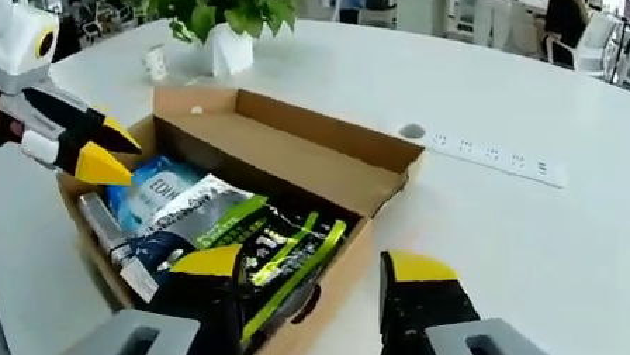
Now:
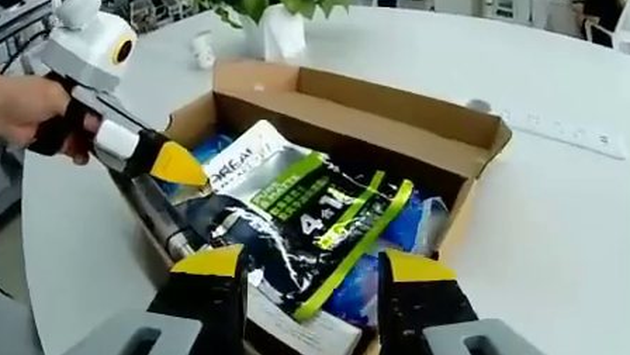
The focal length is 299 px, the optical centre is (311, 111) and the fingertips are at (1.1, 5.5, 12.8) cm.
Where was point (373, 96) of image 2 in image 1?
[304, 122]
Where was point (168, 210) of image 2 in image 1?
[110, 227]
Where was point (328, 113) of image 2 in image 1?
[260, 138]
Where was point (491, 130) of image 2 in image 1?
[411, 158]
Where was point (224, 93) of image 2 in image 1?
[162, 118]
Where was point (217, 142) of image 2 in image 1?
[157, 163]
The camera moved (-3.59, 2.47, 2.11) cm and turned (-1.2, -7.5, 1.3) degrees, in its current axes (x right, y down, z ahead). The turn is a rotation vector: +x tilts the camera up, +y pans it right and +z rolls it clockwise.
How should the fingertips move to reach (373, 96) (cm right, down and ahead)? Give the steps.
In image 1: (304, 122)
Lens distortion: small
Without the rotation = (304, 122) rotated by (1.2, 7.5, -1.3) degrees = (343, 115)
Parallax in x = 343 - 373 = -30 px
Pixels from centre = 343 - 311 = 32 px
Depth = (focal length * move right - pixels from centre * move ahead) / parallax = (299 * (-3.59) - 32 * 2.11) / (-30) = (-1073.41 - 67.52) / (-30) = -1140.93 / (-30) = 38.0 cm
Right of the camera = (x - centre x) * depth / focal length = (373 - 311) * 38.0 / 299 = 7.9 cm
Down from the camera = (y - centre y) * depth / focal length = (96 - 111) * 38.0 / 299 = -1.9 cm
Offset = (right, down, depth) - fingertips = (7.9, -1.9, 38.0) - (1.1, 5.5, 12.8) = (6.8, -7.4, 25.2) cm
Between the fingers? no
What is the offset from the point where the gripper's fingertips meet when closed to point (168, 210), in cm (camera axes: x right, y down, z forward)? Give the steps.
In image 1: (110, 227)
Lens distortion: too large to triangulate
Estimated depth ~ 23.3 cm
Right of the camera ~ -12.7 cm
Down from the camera ~ 8.8 cm
Offset = (right, down, depth) - fingertips = (-12.7, 8.8, 23.3) - (1.1, 5.5, 12.8) = (-13.8, 3.3, 10.5) cm
Between the fingers? no
